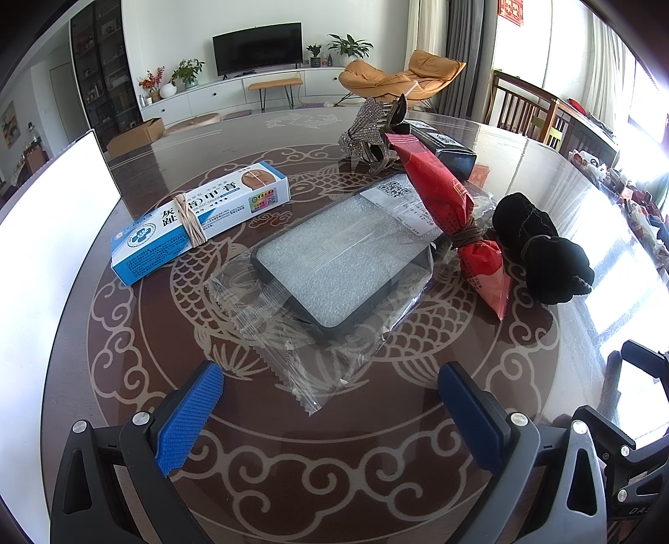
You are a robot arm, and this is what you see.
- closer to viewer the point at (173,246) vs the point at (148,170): The point at (173,246).
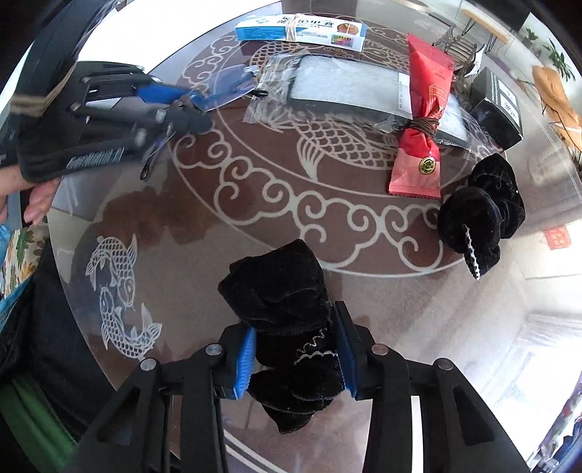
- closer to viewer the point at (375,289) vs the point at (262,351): The point at (262,351).
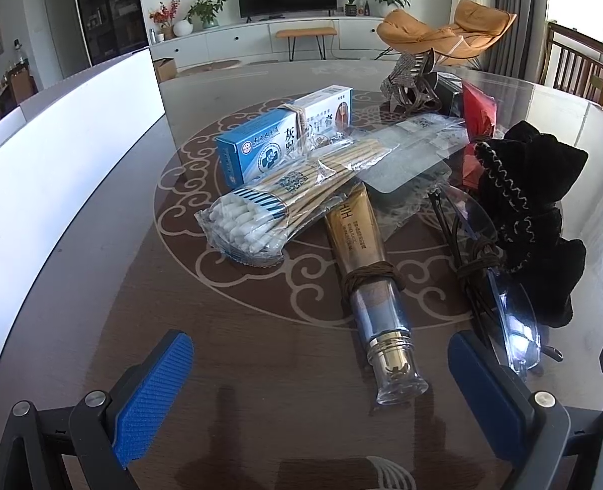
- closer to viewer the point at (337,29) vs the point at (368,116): The point at (368,116).
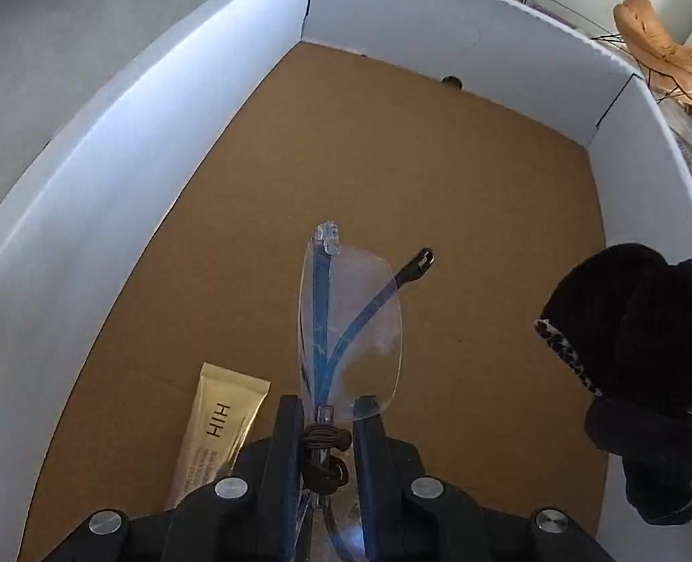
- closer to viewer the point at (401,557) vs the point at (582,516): The point at (401,557).
